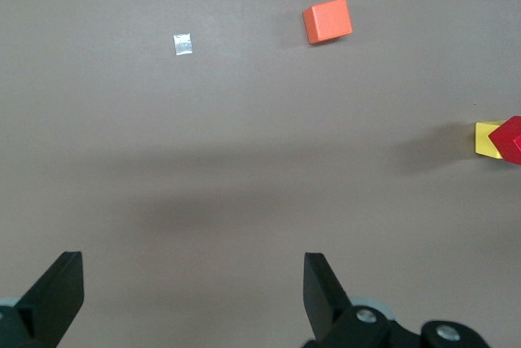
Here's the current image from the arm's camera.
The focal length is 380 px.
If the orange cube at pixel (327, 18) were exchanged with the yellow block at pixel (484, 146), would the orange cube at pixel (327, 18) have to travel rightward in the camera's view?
yes
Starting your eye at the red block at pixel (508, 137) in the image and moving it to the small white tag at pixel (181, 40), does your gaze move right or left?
left
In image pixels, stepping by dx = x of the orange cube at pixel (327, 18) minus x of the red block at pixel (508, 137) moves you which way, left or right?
left
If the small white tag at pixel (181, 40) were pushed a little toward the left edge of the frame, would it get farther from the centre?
yes
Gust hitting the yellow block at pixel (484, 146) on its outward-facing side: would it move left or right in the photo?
left
